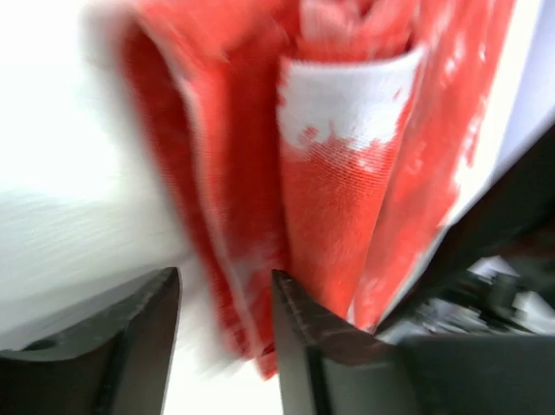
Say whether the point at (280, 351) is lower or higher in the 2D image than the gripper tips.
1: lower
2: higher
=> 1
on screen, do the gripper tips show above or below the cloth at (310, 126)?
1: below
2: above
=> 1
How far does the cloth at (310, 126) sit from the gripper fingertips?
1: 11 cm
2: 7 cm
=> 2
